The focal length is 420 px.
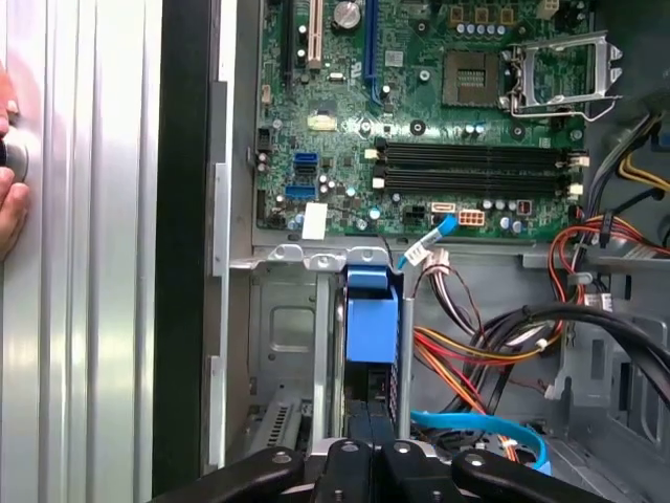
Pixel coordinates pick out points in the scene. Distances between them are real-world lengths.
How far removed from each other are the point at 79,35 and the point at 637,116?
1.422ft

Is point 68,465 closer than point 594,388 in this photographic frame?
No

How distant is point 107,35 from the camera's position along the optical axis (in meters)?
0.327

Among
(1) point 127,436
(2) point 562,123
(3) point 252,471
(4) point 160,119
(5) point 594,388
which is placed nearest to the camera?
(3) point 252,471

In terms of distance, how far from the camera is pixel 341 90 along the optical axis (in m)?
0.310

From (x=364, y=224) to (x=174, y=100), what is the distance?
0.179 m

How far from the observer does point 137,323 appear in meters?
0.336

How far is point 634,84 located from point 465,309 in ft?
0.618

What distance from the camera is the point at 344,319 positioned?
179mm

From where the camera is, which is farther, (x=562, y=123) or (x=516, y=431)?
(x=562, y=123)

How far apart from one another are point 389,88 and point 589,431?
0.943ft

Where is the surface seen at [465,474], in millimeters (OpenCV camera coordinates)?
(33, 54, 103)

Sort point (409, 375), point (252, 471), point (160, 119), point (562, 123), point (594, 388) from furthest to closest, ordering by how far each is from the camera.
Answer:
1. point (562, 123)
2. point (594, 388)
3. point (409, 375)
4. point (160, 119)
5. point (252, 471)

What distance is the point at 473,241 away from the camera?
12.64 inches

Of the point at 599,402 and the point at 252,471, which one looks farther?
the point at 599,402

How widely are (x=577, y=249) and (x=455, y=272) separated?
8.6 centimetres

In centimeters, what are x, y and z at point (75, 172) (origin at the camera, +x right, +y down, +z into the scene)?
(-21.0, -6.9, 33.3)

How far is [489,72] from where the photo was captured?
306mm

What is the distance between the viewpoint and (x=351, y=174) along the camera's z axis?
310 millimetres

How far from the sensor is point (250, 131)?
11.79 inches

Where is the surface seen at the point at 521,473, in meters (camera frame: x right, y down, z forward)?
(0.046, 0.053, 0.100)

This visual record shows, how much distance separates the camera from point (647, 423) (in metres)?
0.294

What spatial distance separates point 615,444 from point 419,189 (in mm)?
212
